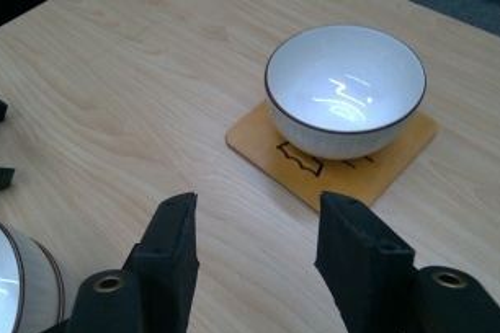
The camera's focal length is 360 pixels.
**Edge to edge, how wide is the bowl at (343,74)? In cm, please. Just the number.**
11.0

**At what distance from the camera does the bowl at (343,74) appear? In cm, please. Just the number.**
27.4

